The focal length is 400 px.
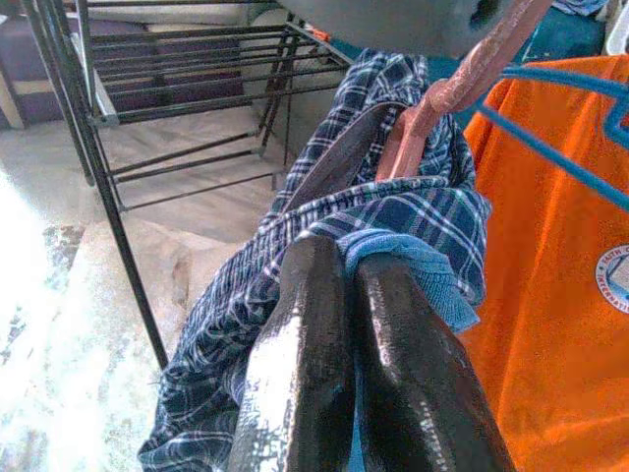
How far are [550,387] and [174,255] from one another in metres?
0.862

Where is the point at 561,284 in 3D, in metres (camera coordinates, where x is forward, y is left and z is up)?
(0.469, -0.288, -0.060)

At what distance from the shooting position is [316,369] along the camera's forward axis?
5.8cm

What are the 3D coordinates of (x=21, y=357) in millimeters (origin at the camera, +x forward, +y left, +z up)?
(801, 598, -249)

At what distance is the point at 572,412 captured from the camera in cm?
53.7

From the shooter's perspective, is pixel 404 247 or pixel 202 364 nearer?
pixel 404 247

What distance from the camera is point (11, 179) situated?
117.2cm

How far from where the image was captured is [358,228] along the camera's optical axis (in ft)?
0.384

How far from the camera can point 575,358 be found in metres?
0.499

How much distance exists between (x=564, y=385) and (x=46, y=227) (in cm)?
119.1

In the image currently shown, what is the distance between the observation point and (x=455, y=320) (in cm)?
9.7

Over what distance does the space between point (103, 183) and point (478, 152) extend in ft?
1.643

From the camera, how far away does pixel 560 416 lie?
549 mm

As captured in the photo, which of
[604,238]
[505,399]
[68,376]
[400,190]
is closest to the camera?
[400,190]

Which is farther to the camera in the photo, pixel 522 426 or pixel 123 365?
pixel 123 365

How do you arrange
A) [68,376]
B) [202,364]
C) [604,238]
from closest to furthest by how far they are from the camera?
[202,364], [604,238], [68,376]

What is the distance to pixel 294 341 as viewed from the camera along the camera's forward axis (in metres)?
0.061

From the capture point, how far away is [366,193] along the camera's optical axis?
0.120 meters

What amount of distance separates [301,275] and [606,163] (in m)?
0.436

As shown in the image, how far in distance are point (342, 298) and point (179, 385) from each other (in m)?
0.149

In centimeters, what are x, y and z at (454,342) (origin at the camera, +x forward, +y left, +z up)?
(6.2, -2.1, -1.7)

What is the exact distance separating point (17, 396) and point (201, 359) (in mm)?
816
